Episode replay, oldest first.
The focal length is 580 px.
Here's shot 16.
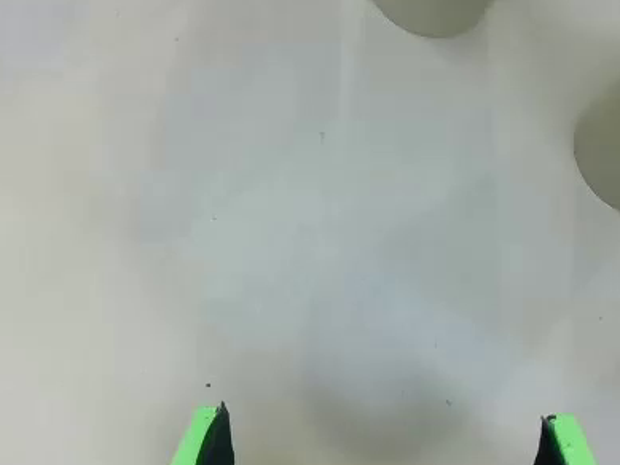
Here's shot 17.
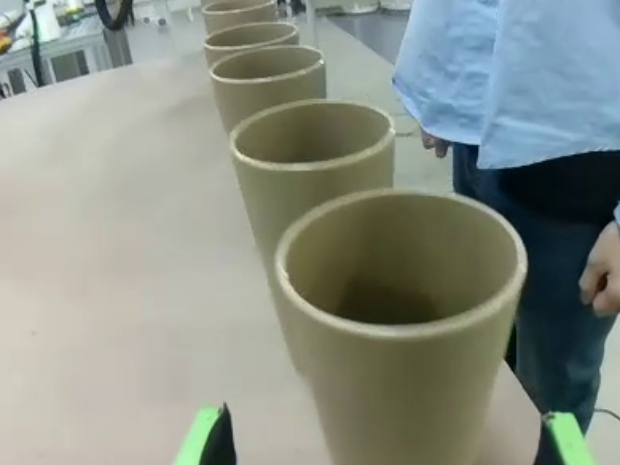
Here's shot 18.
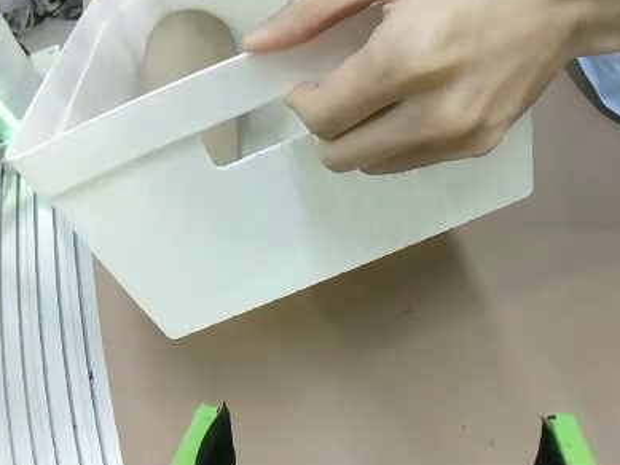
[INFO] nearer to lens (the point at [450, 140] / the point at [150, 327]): point at [450, 140]
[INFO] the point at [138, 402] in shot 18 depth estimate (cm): 47
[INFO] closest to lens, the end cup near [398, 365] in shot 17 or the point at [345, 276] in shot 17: end cup near [398, 365] in shot 17
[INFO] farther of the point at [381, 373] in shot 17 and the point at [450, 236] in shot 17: point at [450, 236] in shot 17
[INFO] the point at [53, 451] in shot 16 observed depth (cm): 24
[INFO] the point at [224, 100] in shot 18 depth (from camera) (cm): 25
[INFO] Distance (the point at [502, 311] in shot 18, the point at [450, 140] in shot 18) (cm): 31
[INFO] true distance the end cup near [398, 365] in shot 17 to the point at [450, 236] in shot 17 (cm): 7
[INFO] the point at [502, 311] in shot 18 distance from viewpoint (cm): 47
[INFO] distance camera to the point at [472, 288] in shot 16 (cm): 26
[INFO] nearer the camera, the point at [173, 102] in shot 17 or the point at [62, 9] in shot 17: point at [173, 102] in shot 17
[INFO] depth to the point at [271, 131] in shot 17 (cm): 33
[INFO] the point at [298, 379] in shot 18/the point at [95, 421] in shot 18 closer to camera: point at [298, 379] in shot 18
